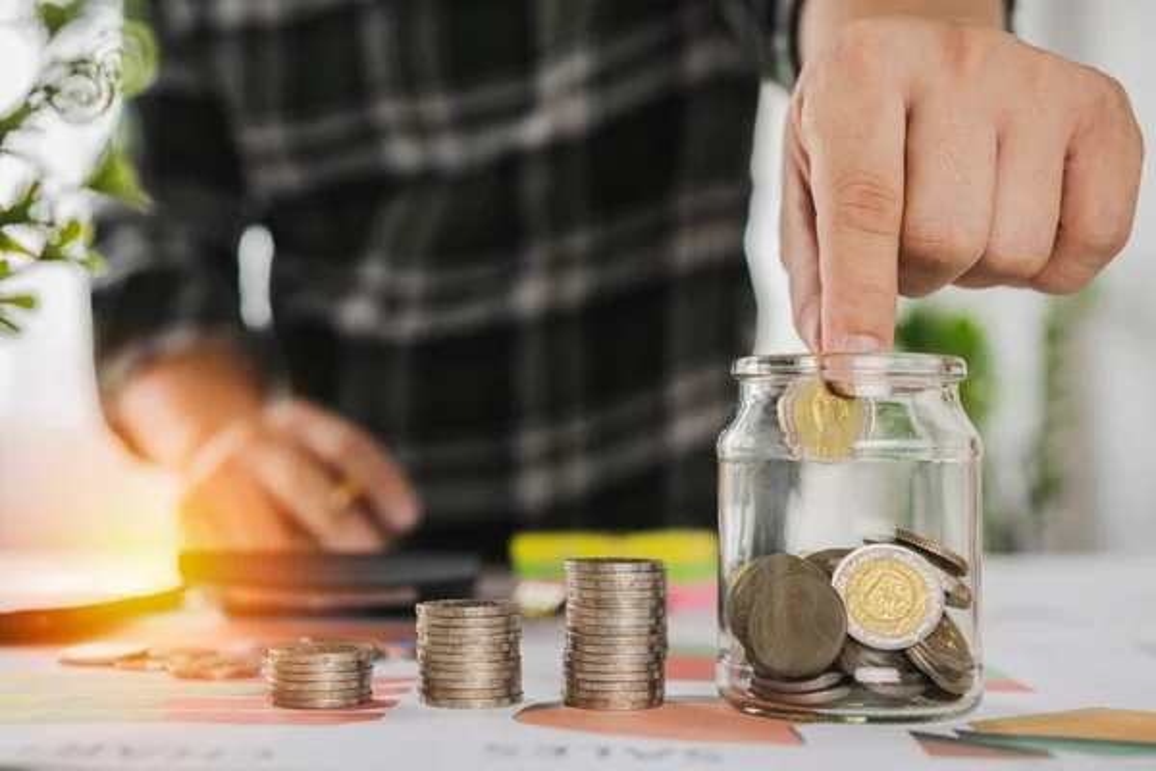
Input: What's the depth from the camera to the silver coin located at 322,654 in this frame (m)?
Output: 0.438 metres.
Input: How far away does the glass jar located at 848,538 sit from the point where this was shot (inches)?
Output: 18.7 inches.
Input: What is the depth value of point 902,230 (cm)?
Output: 46.9 centimetres.
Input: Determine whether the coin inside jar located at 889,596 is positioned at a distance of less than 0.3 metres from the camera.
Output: No.
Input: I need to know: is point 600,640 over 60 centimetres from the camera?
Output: No.
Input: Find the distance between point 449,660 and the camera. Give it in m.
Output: 0.444 metres.
